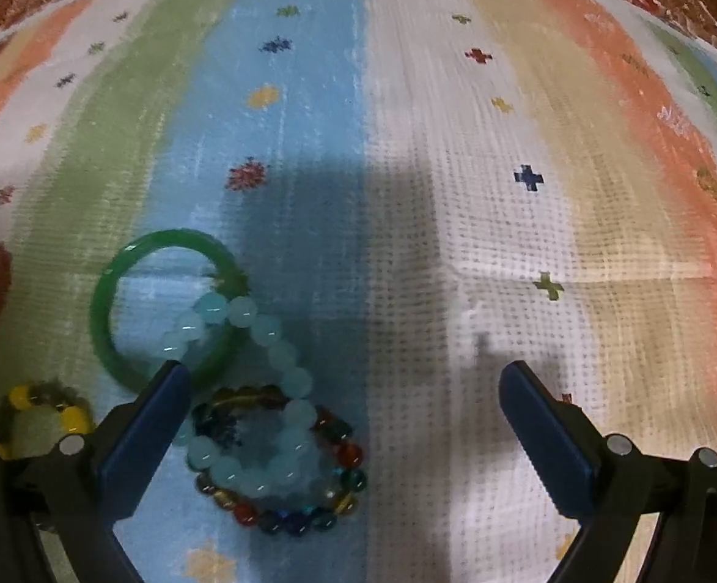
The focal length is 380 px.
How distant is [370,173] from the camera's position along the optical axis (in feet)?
0.57

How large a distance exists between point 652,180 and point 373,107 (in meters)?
0.19

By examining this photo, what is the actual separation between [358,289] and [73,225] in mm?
161

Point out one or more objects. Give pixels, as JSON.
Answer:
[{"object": "multicoloured bead bracelet", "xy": [286, 477]}, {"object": "light blue bead bracelet", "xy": [257, 404]}, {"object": "green bangle", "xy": [167, 308]}]

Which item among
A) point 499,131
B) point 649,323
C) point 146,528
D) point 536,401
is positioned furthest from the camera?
point 499,131

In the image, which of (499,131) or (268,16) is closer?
(499,131)

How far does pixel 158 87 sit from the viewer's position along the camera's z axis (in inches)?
7.93

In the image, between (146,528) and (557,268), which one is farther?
(557,268)

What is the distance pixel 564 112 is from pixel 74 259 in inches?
11.98

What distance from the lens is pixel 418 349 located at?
0.471 ft

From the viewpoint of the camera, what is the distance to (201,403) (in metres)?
0.13

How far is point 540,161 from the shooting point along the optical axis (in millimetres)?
180

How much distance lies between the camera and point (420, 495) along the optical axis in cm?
12.3

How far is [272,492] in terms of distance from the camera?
0.402 ft

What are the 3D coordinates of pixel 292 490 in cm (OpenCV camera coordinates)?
(-2.4, 7.4, 12.3)

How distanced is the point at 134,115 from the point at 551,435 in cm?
26.7

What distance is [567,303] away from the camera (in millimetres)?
152

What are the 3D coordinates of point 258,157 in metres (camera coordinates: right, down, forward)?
(-0.050, -0.067, 0.177)
